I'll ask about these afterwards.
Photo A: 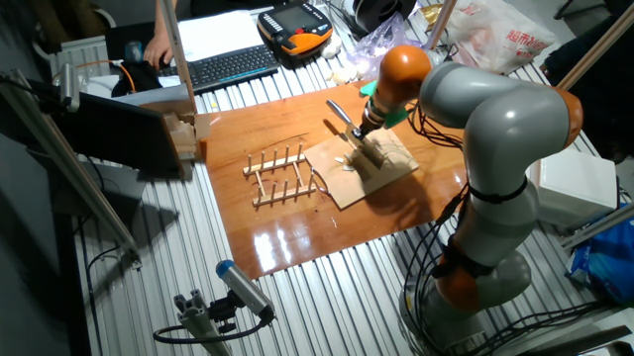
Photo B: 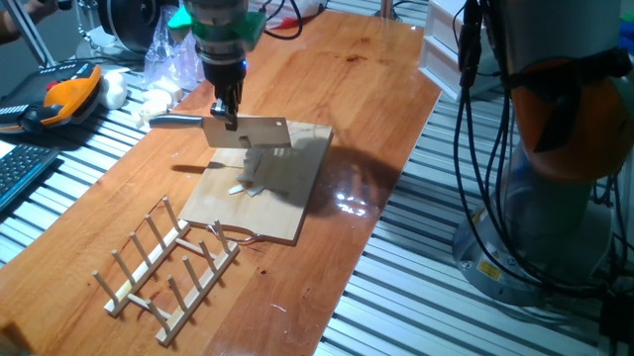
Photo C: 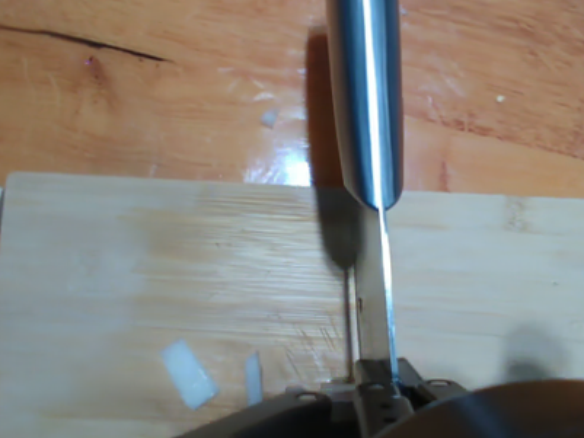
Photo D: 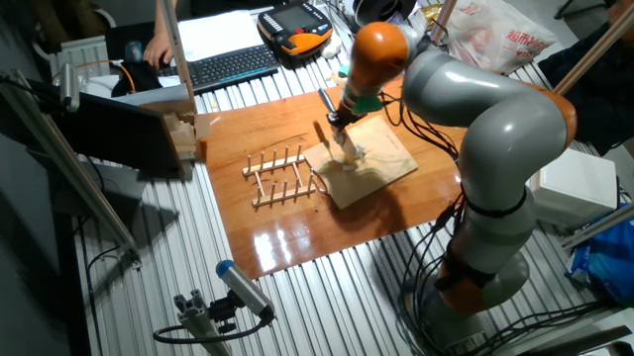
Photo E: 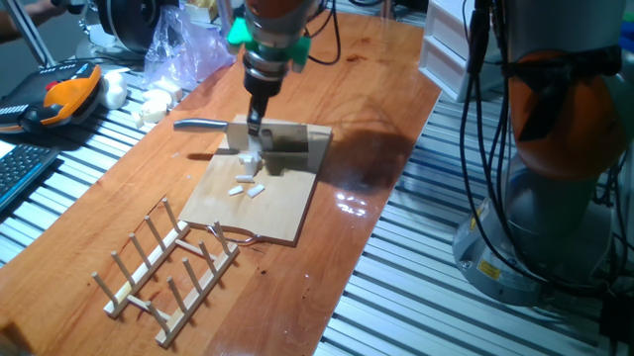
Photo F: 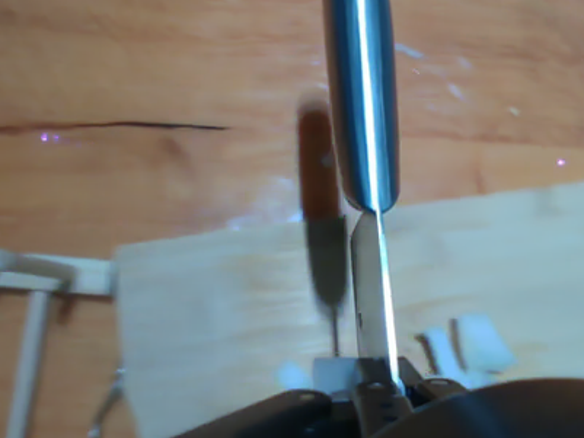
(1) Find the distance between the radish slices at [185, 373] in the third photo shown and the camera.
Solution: Maybe 29.5 centimetres.
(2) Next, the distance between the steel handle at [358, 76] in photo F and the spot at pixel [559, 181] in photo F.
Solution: ~23.5 centimetres
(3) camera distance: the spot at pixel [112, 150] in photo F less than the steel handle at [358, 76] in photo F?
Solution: No
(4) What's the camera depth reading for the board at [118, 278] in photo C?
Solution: It's 30.2 centimetres away.
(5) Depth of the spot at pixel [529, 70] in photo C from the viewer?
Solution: Maybe 33.1 centimetres.
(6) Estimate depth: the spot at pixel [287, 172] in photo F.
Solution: The spot at pixel [287, 172] in photo F sits about 38.9 centimetres away.
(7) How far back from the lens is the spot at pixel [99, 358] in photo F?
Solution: Looks like 36.8 centimetres.
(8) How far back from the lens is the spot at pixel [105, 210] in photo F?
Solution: Maybe 38.3 centimetres.
